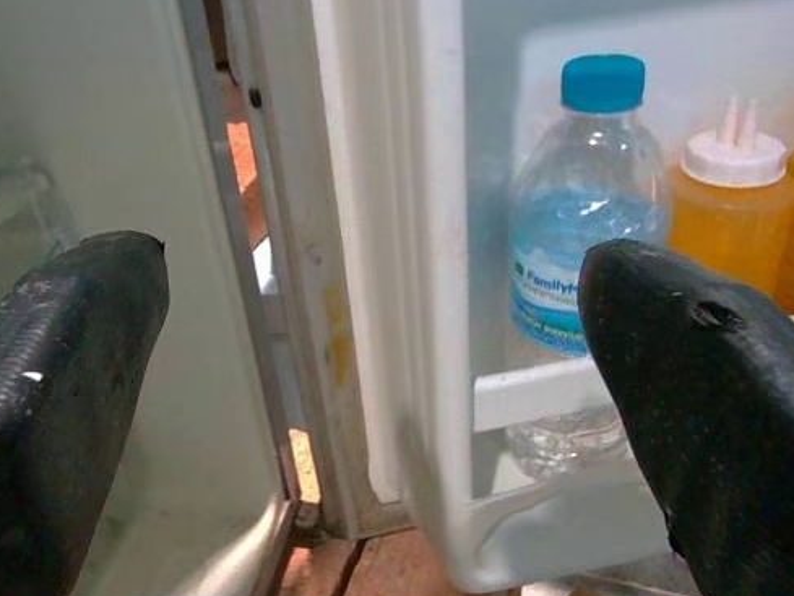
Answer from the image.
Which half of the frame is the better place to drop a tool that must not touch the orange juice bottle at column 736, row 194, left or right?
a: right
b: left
b

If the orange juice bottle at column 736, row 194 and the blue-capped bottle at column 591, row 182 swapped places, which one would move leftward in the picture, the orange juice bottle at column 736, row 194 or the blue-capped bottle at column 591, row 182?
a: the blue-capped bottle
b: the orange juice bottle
b

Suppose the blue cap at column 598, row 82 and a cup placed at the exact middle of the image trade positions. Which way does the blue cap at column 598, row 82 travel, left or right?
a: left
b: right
a

